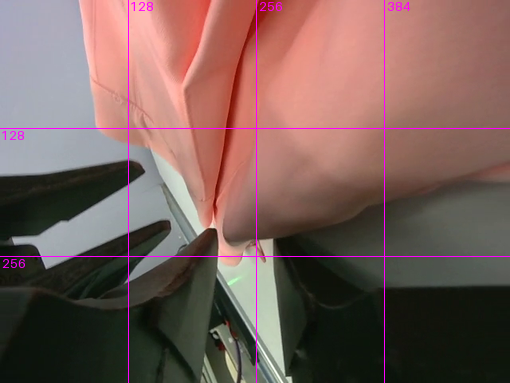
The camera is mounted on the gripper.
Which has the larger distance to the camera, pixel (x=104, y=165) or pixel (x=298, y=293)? Looks like pixel (x=104, y=165).
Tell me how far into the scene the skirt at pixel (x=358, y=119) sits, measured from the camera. 0.056 m or so.
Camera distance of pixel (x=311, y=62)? 0.064 m from the camera.
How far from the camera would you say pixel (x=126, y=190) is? Its depth is about 0.625 m.
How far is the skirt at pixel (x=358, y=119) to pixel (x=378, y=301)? That's roughly 0.034 m.
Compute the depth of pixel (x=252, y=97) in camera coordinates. 0.106 m.
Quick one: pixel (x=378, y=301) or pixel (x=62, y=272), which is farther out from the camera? I think pixel (x=62, y=272).
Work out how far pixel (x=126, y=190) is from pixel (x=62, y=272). It's about 0.528 m.
